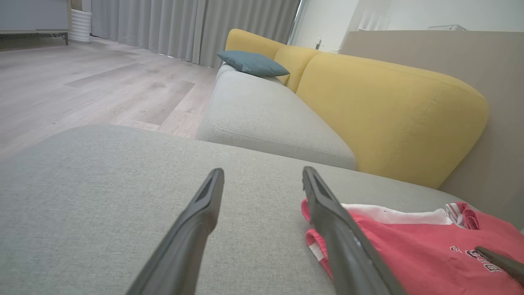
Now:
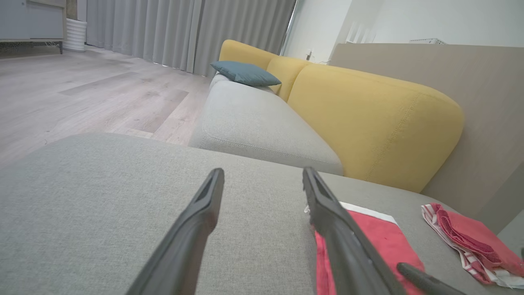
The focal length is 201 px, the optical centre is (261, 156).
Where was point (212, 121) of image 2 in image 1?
[220, 113]
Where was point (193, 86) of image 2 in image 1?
[199, 77]
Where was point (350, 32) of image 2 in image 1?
[362, 20]
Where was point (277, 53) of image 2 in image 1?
[285, 42]
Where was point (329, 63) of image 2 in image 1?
[340, 52]
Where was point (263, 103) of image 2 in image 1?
[272, 93]
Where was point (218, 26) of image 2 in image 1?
[224, 15]
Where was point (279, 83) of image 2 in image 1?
[287, 74]
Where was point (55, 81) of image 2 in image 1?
[60, 73]
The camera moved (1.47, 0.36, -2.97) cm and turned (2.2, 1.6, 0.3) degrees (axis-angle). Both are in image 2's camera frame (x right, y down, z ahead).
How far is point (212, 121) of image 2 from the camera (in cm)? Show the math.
Match in image 1: (220, 113)
Lens distortion: small
With the camera's turn undone = (220, 113) rotated by (-2.2, -1.6, -0.3) degrees = (214, 121)
Parallax in x = 214 − 212 = 2 px, too small to triangulate
Estimated depth ≈ 69.2 cm
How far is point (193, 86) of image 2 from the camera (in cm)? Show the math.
Match in image 1: (199, 77)
Lens distortion: small
With the camera's turn undone = (199, 77) rotated by (-2.2, -1.6, -0.3) degrees = (193, 85)
Parallax in y = 85 − 86 = -1 px, too small to triangulate
Estimated depth ≈ 260.7 cm
